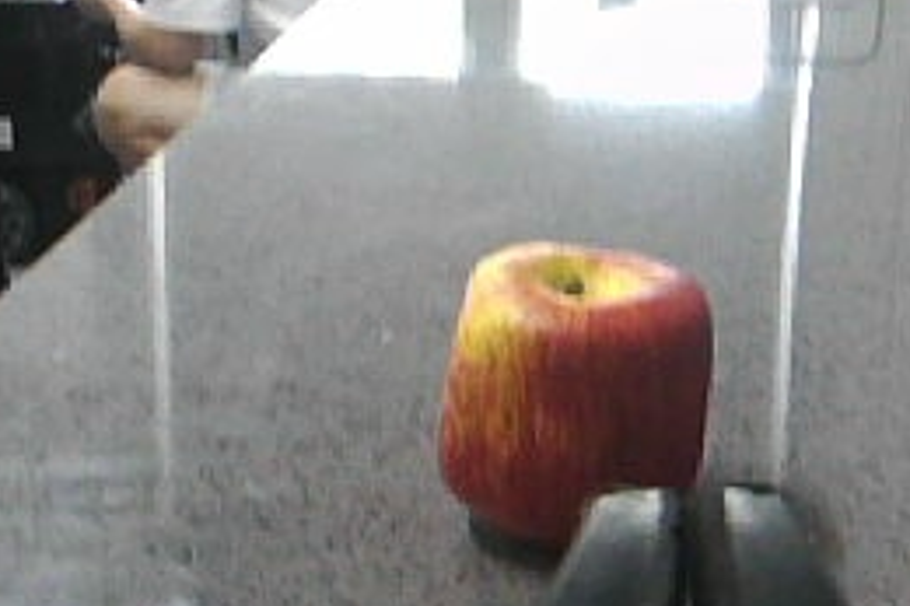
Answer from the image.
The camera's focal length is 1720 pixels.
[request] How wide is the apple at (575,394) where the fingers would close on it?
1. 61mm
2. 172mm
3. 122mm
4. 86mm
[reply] 1. 61mm
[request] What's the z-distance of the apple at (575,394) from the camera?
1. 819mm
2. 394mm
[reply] 2. 394mm
